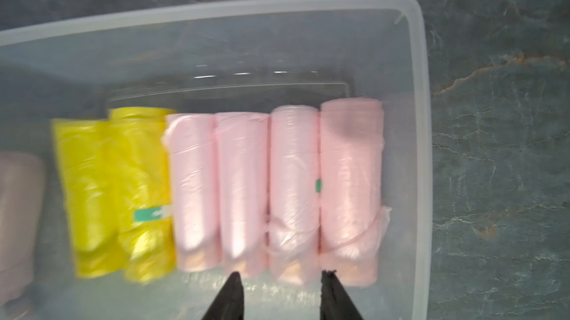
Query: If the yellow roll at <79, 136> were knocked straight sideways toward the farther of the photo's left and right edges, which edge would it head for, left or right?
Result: right
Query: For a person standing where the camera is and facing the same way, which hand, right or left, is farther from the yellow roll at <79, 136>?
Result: right
